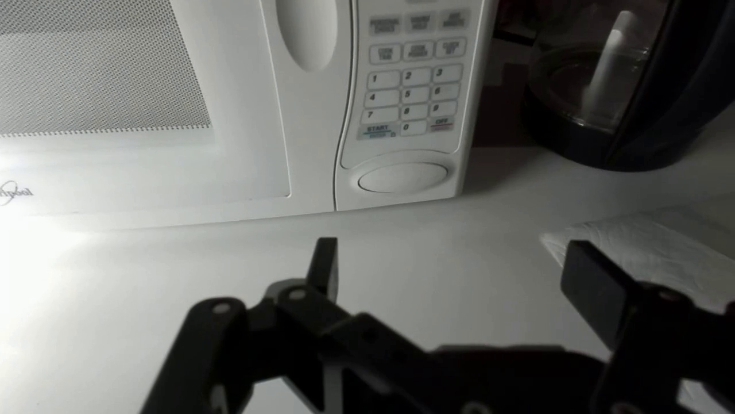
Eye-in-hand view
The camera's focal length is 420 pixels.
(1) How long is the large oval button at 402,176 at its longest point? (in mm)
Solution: 65 millimeters.
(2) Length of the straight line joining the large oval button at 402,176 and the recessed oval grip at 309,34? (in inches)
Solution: 4.7 inches.
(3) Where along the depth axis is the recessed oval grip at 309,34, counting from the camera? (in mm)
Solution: 220 millimeters.
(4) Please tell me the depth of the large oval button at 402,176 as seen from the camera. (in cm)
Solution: 30.0 centimeters.
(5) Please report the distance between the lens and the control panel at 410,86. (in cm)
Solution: 25.0 centimeters.
